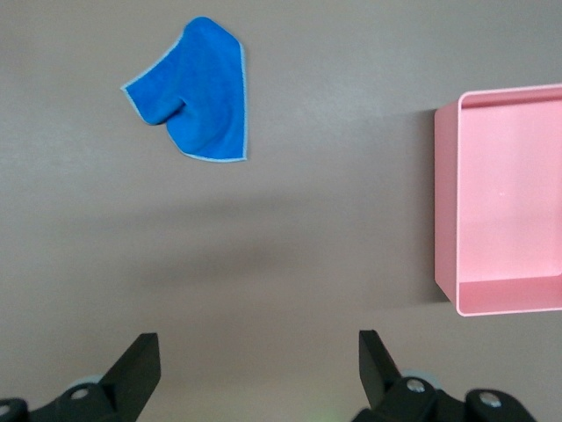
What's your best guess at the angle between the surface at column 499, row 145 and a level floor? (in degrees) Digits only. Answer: 1
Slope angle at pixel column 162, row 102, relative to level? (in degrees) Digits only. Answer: 28
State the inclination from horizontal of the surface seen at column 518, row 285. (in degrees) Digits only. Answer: 88
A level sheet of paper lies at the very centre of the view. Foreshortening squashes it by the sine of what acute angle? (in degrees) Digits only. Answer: 80
